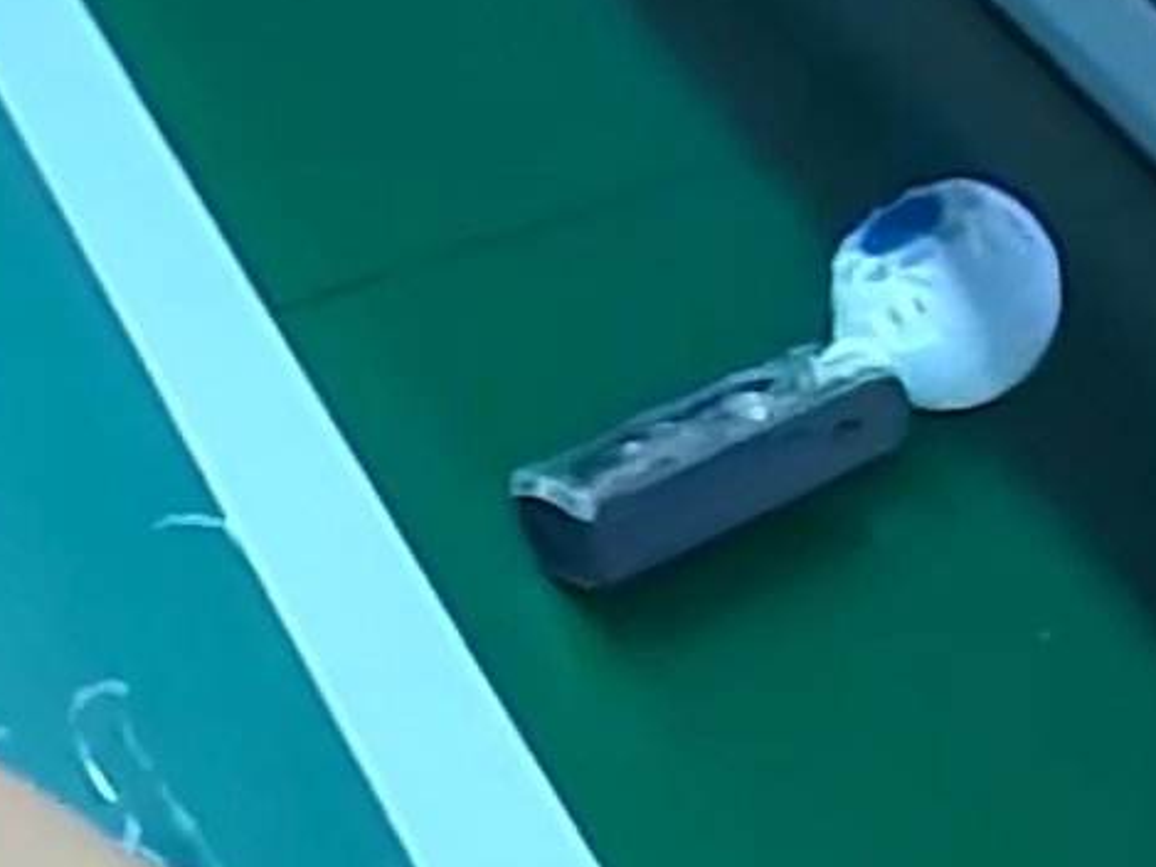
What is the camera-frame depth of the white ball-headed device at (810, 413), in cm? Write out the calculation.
Opposite edges: (534, 556), (1055, 242)
True span across the view ≈ 16.6 cm
Apparent span = √((1055 - 534)² + (556 - 242)²) = 608 px
Focal length ≈ 1820 px
Distance from the camera = focal length · true span / apparent span = 1820 · 16.6 / 608 = 49.7 cm
